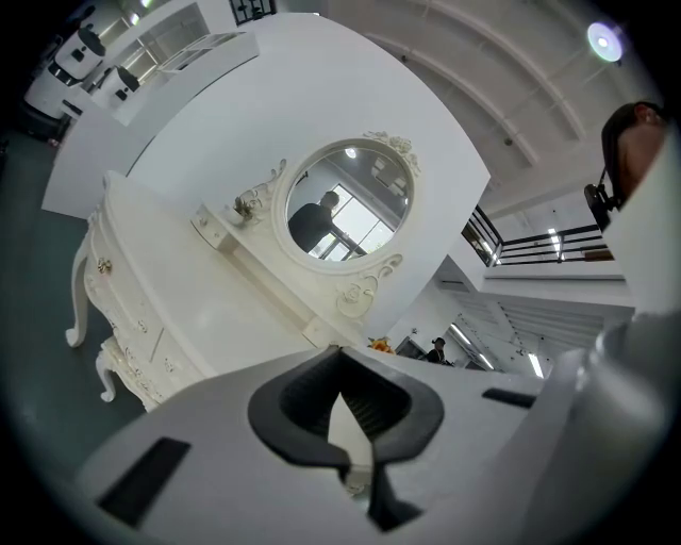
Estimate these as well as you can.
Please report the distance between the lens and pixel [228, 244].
Roughly 0.48 m.
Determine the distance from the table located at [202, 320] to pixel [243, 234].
Roughly 0.43 m.
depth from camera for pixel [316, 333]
Roughly 0.44 m.
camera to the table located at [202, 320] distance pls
Roughly 0.20 m.
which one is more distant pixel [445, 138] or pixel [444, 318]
Pixel [444, 318].
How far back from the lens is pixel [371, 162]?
Roughly 0.62 m.
